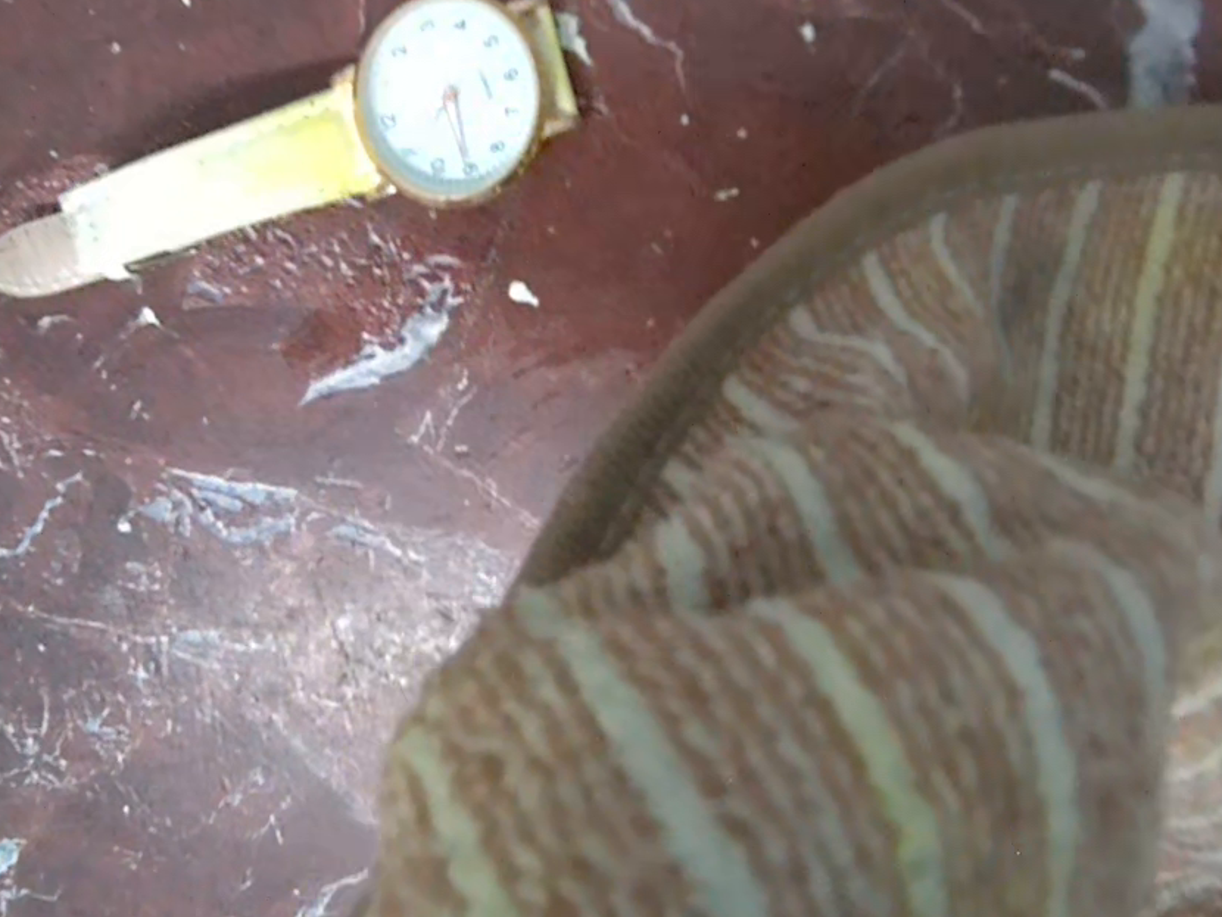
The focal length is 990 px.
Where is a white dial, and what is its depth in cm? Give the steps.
Location: (449, 86)
Endpoints: (357, 96), (541, 96)
Apparent size = 541 - 357 = 184 px
Actual size ≈ 3.0 cm
Distance = focal length * actual size / apparent size = 990 * 3.0 / 184 = 16.1 cm
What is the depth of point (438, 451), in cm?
18.2
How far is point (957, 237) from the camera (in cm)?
14.2
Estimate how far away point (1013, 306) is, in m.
0.14
